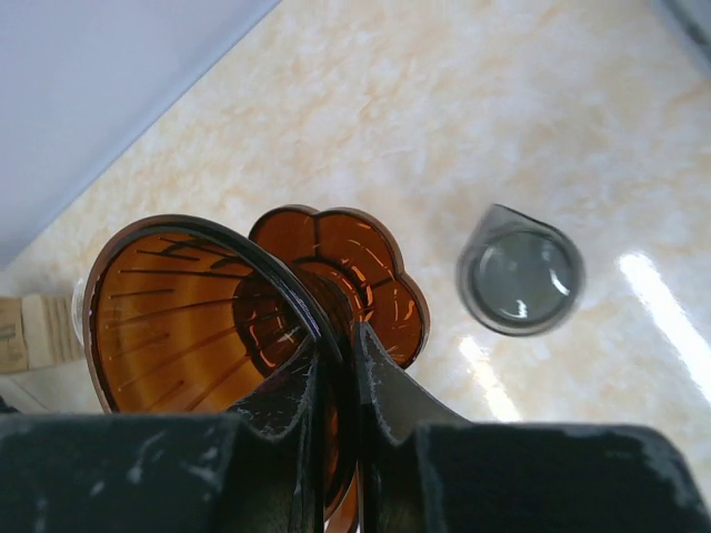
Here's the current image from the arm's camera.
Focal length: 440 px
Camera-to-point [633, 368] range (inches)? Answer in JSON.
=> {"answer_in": 13.6}
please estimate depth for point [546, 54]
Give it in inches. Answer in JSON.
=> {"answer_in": 14.8}
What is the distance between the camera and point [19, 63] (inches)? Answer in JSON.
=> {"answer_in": 17.0}
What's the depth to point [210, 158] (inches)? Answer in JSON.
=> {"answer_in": 20.8}
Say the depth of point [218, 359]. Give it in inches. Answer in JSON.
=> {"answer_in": 7.2}
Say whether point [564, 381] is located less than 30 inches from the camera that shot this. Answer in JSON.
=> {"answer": true}
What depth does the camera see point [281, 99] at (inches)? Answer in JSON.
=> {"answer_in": 19.2}
